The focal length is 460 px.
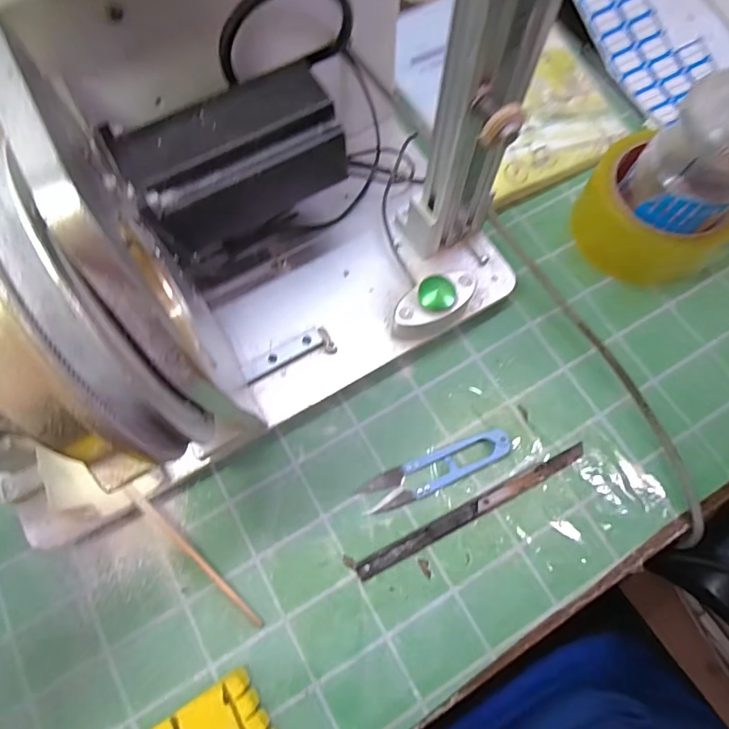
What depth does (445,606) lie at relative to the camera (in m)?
0.278

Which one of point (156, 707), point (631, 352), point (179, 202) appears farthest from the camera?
point (631, 352)

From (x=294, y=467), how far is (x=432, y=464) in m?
0.090

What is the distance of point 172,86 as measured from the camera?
0.265 metres

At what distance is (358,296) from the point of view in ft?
1.054

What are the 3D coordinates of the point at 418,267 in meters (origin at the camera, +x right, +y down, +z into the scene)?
(0.038, -0.068, 0.322)

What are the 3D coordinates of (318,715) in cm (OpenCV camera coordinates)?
(-2.6, 19.8, 26.1)

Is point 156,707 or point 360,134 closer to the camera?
point 156,707

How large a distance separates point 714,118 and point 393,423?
24.6 centimetres

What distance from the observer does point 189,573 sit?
0.936 ft

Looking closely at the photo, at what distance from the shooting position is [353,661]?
0.269m

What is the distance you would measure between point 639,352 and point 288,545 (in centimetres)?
27.3

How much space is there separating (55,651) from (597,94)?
0.547m

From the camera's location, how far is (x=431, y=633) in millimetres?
274

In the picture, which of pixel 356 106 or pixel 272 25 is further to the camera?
pixel 356 106

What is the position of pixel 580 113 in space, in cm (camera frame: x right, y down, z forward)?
(17.5, -20.3, 37.5)

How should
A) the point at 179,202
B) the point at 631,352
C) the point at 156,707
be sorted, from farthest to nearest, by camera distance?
the point at 631,352 > the point at 156,707 > the point at 179,202

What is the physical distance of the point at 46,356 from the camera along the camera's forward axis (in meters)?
0.123

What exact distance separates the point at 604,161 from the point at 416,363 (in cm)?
19.0

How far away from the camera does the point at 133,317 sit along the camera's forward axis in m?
0.138

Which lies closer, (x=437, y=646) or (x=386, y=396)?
(x=437, y=646)

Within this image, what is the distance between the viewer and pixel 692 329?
33.2 cm

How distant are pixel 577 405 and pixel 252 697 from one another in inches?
10.41
